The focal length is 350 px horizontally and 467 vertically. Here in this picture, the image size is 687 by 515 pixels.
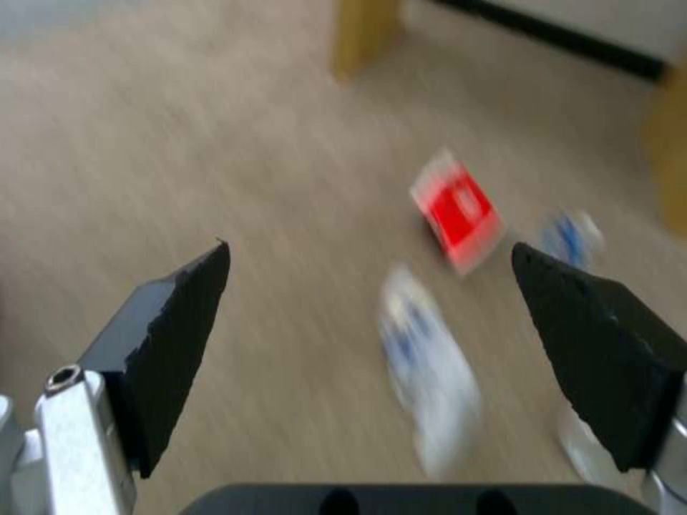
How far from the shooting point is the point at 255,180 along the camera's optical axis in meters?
0.55

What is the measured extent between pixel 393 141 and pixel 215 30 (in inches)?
21.24

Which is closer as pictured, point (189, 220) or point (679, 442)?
point (679, 442)

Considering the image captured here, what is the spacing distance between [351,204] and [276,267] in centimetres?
15.1

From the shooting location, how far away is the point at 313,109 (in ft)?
2.27

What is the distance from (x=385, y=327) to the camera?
0.42m

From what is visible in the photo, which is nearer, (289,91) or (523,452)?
(523,452)

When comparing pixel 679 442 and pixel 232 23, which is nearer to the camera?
pixel 679 442

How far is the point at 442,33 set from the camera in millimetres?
1019

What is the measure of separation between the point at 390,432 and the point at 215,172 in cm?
40.1

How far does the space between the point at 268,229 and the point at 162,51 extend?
0.52 metres

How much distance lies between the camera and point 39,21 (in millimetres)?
794

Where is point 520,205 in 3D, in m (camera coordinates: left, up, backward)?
(-0.305, 0.066, -0.585)

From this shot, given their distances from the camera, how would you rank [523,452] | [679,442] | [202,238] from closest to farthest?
[679,442]
[523,452]
[202,238]

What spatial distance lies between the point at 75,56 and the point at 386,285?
760mm

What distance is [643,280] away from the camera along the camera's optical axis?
512 mm

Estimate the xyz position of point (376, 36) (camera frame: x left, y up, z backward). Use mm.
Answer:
(-75, 383, -790)

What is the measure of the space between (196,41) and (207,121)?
11.45 inches

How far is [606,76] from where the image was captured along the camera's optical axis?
972 millimetres

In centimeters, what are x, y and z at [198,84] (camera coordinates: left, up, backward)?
(29.9, 26.7, -70.1)

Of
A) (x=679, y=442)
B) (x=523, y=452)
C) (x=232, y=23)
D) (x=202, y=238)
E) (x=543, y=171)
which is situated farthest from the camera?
(x=232, y=23)

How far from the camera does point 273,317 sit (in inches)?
16.23

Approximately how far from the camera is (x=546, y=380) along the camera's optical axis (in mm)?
400
